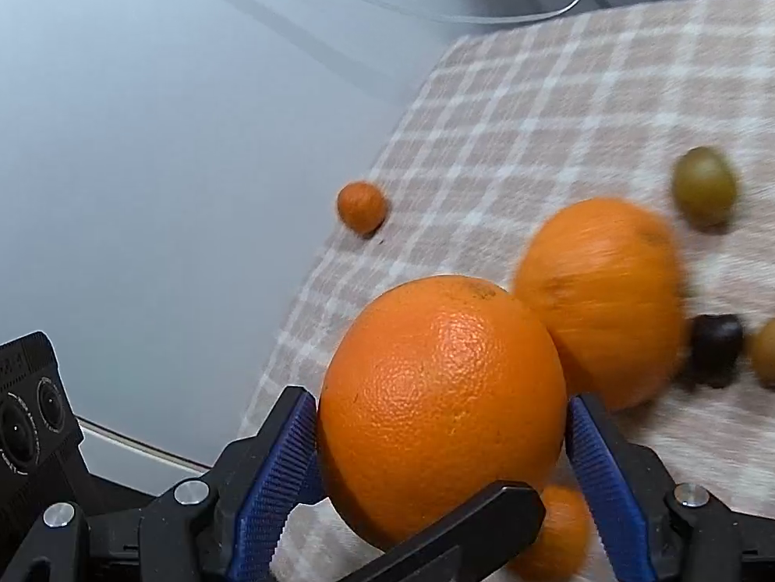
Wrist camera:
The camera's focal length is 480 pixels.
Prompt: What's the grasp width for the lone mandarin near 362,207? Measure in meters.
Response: 0.042 m

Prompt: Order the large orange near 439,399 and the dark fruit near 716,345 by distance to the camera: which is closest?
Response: the large orange

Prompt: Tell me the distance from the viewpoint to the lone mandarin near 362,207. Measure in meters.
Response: 0.350 m

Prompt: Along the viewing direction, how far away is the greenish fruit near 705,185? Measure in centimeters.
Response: 16.5 cm

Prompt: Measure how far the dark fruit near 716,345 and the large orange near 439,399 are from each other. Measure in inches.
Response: 4.1 in

